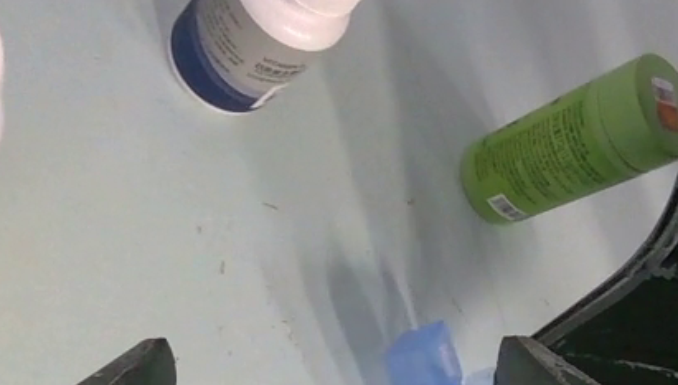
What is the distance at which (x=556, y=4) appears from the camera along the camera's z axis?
494 millimetres

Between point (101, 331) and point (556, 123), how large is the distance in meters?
0.220

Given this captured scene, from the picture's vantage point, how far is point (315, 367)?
29.4 centimetres

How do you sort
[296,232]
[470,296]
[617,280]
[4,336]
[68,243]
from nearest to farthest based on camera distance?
[4,336]
[68,243]
[617,280]
[296,232]
[470,296]

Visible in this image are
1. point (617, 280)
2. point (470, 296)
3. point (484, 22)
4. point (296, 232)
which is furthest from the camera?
point (484, 22)

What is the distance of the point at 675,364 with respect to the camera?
256 millimetres

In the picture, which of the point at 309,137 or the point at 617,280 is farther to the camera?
the point at 309,137

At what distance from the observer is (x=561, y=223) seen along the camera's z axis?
42.2cm

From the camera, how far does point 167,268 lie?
27.0 centimetres

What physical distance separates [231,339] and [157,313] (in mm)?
32

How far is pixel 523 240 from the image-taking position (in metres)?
0.398

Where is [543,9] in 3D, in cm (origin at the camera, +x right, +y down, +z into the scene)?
(13.5, -12.0, 48.3)

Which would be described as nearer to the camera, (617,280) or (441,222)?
(617,280)

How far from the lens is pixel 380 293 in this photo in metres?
0.326

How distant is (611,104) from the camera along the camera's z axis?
31.3cm

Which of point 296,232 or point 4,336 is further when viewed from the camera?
point 296,232

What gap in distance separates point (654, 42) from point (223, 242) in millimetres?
422

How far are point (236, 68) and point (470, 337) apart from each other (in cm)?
17.5

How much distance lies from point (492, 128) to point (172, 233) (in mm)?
211

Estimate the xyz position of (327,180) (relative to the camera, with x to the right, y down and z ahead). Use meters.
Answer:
(-0.005, -0.005, 0.329)

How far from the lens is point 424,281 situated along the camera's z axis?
345mm

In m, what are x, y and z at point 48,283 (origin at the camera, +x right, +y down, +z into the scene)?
(-0.100, 0.032, 0.243)

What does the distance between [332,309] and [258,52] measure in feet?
0.371
